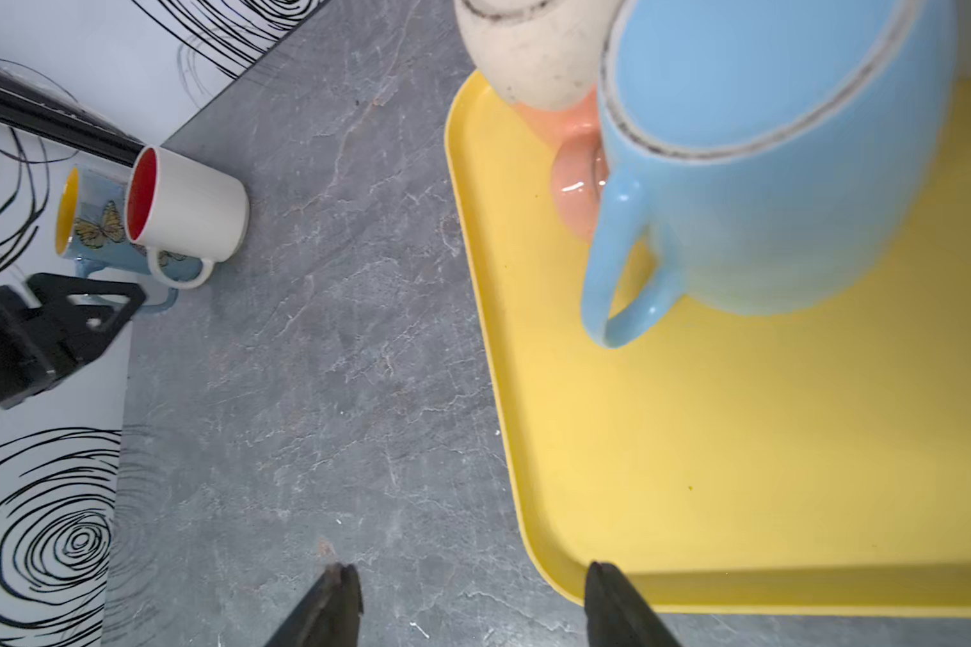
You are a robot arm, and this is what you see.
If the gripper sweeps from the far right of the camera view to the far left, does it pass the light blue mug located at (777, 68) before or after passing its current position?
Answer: before
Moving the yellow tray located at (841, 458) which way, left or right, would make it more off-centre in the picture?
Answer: right
